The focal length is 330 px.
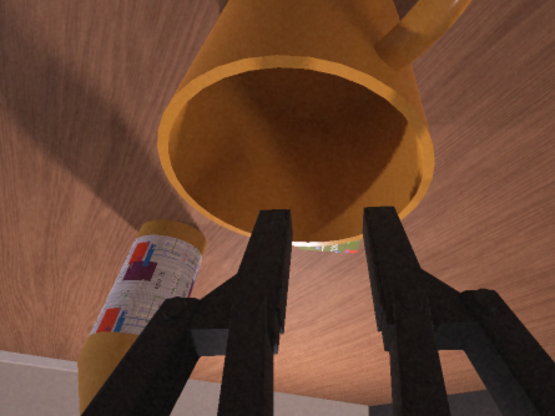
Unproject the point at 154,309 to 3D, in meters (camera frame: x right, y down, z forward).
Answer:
(-0.082, 0.069, 0.255)

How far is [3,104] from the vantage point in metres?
0.210

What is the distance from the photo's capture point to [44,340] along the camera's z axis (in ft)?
2.224

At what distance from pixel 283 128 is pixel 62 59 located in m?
0.117

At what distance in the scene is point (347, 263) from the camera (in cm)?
32.1

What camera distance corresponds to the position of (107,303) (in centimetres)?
26.2

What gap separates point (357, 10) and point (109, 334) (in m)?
0.244

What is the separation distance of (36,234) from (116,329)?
0.160m

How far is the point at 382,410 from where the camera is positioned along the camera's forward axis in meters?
1.006

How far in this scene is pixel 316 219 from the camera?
14.0 cm

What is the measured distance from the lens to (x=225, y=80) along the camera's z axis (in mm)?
148

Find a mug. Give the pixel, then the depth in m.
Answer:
(316,116), 0.177 m

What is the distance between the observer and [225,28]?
92 millimetres

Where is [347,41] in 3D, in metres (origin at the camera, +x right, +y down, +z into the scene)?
(0.018, -0.042, 0.076)

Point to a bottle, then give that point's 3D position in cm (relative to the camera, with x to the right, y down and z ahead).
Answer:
[139,295], at (-9.3, 5.9, 25.7)
